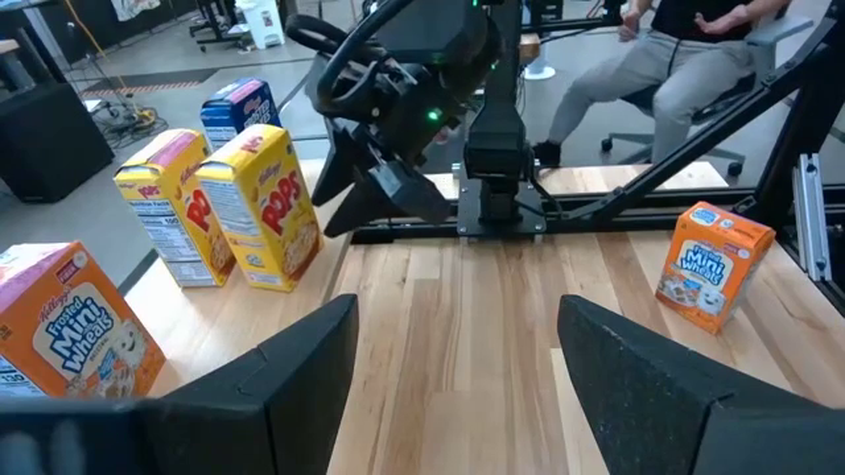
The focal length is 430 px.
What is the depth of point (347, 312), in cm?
9.4
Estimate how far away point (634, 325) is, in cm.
8.5
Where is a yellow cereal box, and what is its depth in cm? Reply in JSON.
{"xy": [251, 173], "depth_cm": 31.8}
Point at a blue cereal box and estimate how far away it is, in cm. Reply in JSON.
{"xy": [239, 107], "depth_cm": 42.9}
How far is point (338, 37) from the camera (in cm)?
31.8
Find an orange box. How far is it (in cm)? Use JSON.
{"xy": [720, 242], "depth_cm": 41.4}
